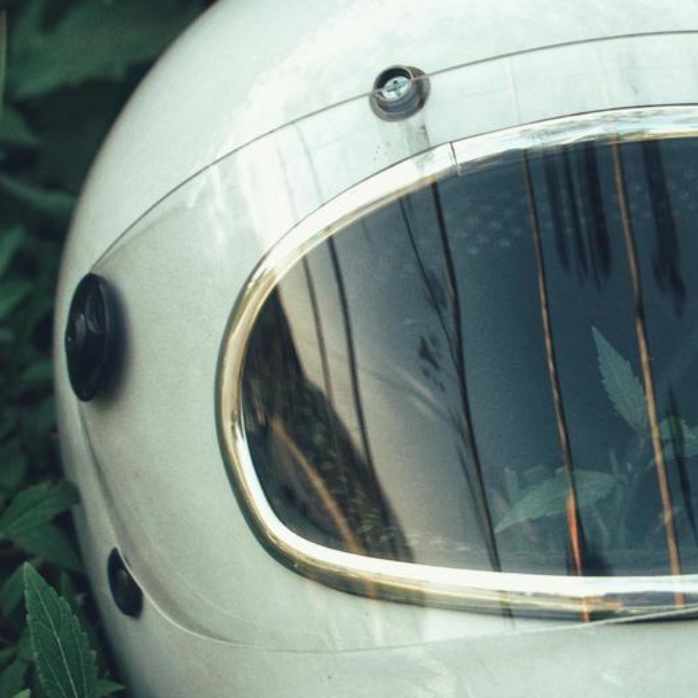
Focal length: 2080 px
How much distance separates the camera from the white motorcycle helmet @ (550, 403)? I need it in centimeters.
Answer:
~54.1 cm
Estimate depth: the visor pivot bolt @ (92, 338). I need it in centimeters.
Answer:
~60.1 cm
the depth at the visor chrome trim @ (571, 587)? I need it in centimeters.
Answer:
~53.1 cm
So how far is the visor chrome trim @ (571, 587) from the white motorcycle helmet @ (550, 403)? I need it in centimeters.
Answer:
~4.8 cm
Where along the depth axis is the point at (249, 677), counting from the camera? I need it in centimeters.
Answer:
~57.2 cm
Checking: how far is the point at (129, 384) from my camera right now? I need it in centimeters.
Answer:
~60.2 cm
